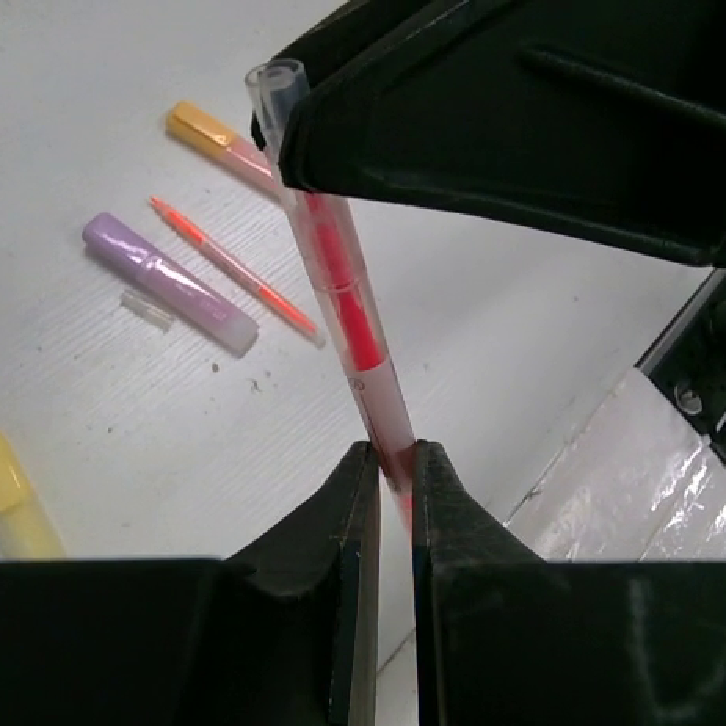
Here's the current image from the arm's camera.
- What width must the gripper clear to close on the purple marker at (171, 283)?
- Approximately 28 mm.
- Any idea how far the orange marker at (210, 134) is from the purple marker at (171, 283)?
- Approximately 112 mm.
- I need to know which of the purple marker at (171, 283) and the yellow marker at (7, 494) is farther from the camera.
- The purple marker.
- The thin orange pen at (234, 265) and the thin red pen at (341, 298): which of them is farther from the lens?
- The thin orange pen.
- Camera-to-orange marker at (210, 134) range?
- Approximately 412 mm.
